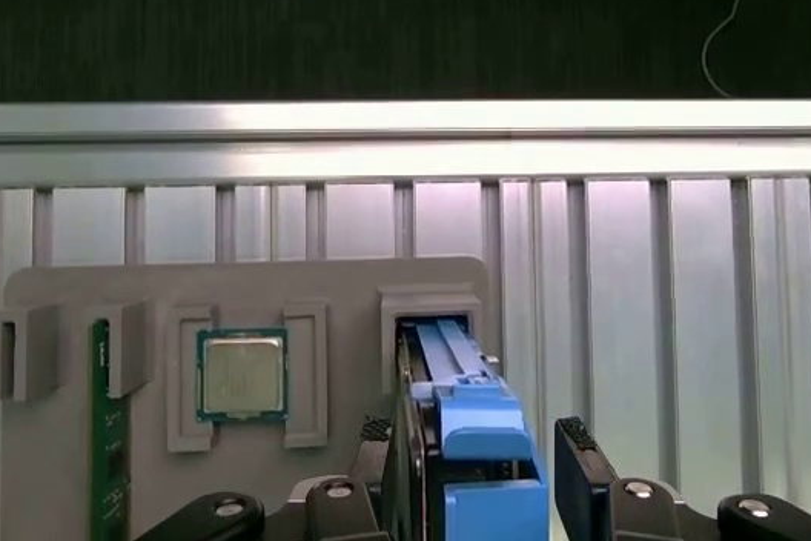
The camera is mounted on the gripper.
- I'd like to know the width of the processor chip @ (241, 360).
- 3.5 cm
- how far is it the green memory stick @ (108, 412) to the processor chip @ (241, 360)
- 5.4 cm
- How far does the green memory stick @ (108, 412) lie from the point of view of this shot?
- 23.6 cm
